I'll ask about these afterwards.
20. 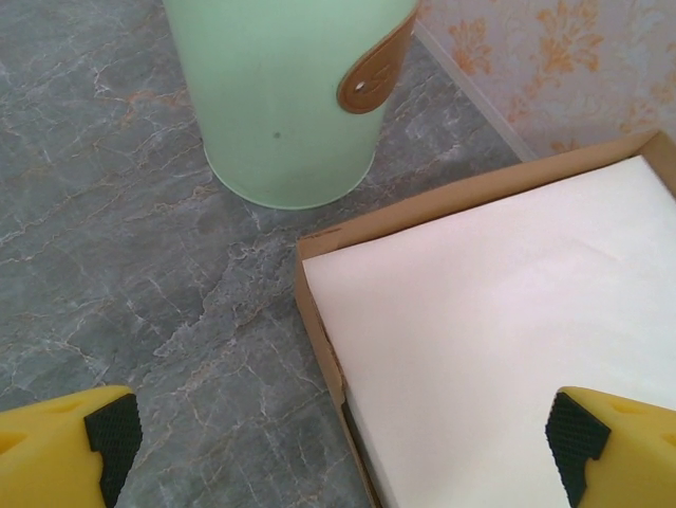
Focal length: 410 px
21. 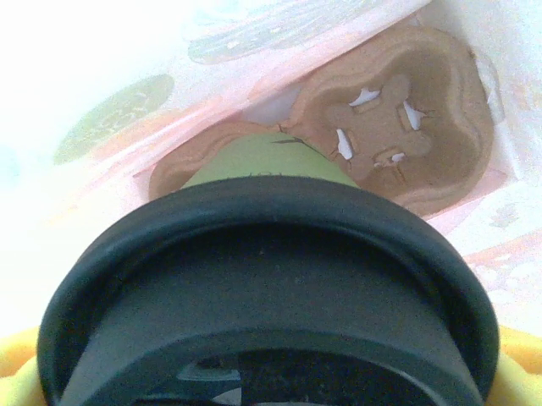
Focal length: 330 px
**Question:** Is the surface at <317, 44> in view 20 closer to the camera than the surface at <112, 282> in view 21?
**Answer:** nope

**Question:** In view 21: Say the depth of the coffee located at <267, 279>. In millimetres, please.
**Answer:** 52

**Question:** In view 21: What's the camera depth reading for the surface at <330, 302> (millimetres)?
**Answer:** 50

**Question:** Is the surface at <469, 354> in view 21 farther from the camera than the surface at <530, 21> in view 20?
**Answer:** nope

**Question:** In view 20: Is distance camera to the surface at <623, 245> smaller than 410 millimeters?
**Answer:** yep

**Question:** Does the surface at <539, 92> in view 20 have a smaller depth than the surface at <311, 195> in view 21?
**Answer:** nope

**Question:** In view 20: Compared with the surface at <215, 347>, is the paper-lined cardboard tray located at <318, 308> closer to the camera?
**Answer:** yep

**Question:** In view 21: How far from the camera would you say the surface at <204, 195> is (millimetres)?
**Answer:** 58

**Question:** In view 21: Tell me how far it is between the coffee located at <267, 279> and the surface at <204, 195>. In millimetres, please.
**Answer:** 18

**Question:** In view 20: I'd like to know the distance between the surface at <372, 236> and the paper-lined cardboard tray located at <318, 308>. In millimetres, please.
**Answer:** 44

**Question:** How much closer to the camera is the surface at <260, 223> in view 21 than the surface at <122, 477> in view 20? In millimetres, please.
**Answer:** 27

